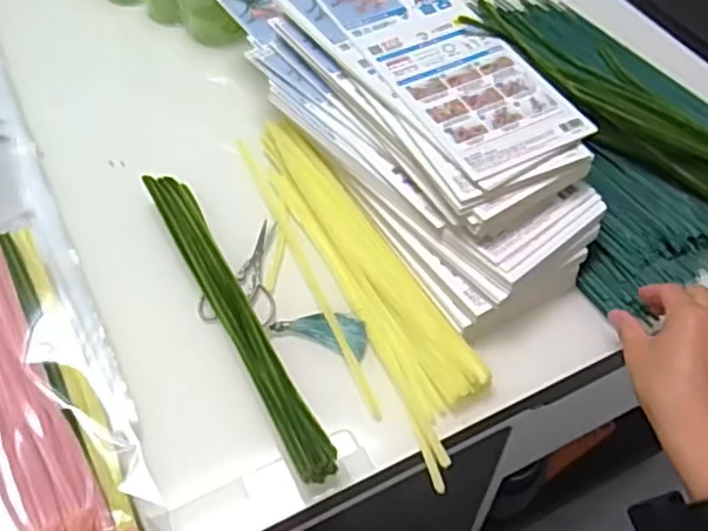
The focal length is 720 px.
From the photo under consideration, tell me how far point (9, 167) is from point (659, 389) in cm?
55.0

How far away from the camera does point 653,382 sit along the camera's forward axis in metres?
0.450

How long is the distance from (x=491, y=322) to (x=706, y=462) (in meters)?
0.184

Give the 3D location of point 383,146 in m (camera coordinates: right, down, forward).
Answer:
(0.023, -0.094, 0.563)

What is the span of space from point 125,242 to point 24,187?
99 millimetres

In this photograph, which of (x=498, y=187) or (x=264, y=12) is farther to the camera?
(x=264, y=12)

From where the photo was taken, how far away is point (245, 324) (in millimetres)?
516

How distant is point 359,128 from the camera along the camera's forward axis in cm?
58.0

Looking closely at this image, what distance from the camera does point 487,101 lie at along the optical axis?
1.799ft

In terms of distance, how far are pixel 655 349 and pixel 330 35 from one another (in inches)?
13.87

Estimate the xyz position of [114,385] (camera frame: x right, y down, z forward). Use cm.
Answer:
(-16.8, 8.4, 50.2)

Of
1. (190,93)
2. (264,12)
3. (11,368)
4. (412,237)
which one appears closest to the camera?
(11,368)

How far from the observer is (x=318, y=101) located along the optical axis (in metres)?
0.606

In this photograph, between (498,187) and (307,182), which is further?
(307,182)

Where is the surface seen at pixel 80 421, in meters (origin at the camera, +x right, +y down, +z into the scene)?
(-0.181, 0.103, 0.475)

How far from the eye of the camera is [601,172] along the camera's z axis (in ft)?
2.026

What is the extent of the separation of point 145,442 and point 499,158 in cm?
31.5

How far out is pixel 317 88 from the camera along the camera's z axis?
609mm

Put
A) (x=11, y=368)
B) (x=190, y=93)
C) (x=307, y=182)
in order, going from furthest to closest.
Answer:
1. (x=190, y=93)
2. (x=307, y=182)
3. (x=11, y=368)

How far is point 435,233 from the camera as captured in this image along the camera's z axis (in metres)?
0.541

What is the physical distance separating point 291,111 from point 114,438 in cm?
30.6

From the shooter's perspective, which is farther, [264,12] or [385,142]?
[264,12]

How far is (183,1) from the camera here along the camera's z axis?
0.750 metres
